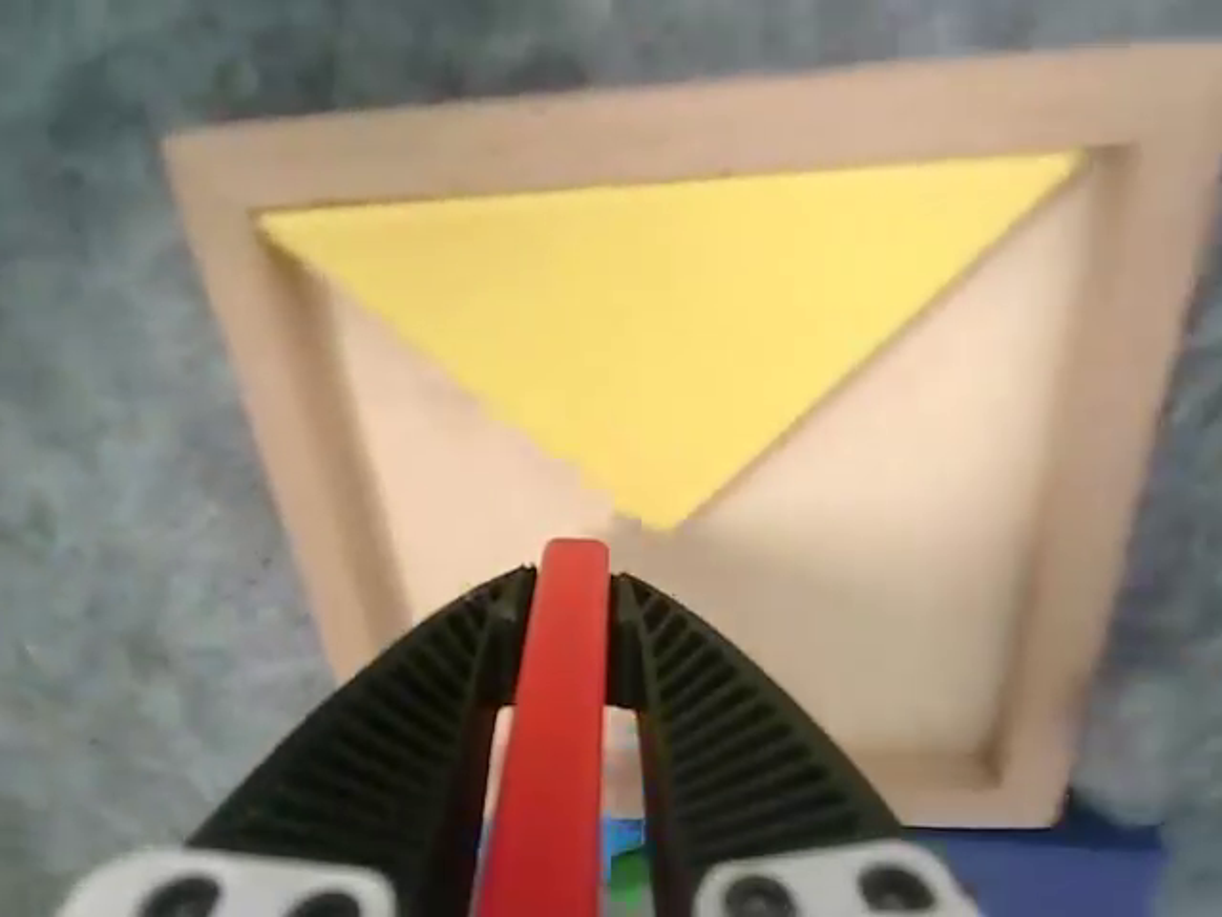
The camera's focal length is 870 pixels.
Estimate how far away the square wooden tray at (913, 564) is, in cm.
12.9
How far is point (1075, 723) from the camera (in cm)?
14.8
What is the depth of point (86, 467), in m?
0.147
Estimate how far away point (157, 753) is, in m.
0.183
